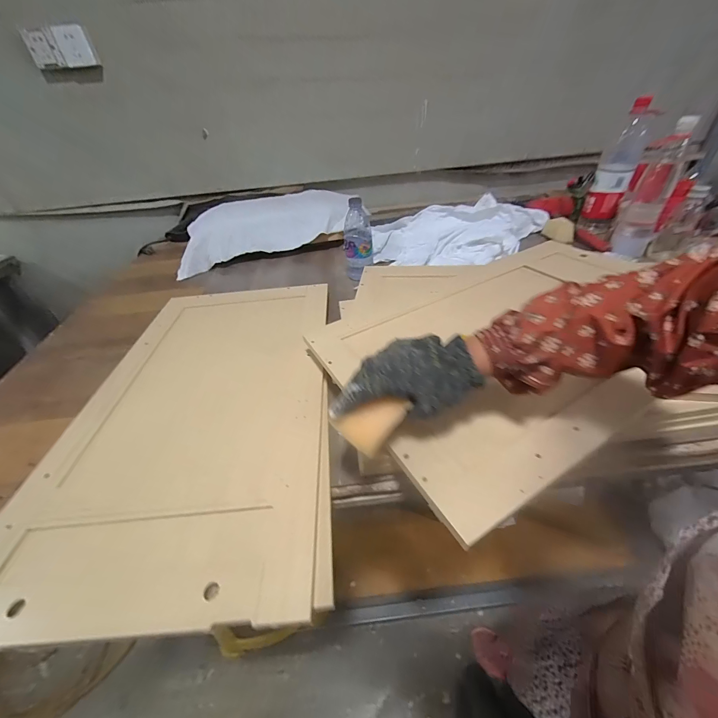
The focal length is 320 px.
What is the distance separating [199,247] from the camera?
0.916 metres

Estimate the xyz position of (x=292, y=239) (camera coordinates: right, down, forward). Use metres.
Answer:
(-0.200, -0.359, 0.945)

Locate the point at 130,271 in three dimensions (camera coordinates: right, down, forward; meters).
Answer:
(-0.728, -0.279, 1.005)

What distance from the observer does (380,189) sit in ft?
3.968

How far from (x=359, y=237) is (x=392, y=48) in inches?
30.05

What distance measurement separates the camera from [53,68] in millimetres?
956

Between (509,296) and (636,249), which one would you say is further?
(636,249)

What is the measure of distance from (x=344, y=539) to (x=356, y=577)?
0.119 meters

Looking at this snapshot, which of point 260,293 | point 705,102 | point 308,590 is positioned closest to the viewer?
point 308,590

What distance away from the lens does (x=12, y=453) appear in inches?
19.38

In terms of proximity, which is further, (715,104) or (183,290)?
(715,104)

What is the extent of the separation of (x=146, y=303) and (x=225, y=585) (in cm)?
74.9

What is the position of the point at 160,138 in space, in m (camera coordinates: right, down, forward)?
(-0.719, -0.798, 1.142)

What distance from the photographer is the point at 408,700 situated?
83.2 centimetres

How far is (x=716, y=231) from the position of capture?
83.1 centimetres

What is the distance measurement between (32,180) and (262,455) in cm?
148.6

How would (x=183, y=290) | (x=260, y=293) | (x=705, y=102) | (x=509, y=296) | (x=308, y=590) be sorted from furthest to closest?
(x=705, y=102) > (x=183, y=290) > (x=260, y=293) > (x=509, y=296) > (x=308, y=590)

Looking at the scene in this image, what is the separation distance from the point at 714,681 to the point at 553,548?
1.075 metres

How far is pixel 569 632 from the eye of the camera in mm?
484

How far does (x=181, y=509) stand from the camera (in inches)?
14.52

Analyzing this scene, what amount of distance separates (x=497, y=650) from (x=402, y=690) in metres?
0.276

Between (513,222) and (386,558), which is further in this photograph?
(386,558)

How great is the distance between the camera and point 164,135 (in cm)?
113.9
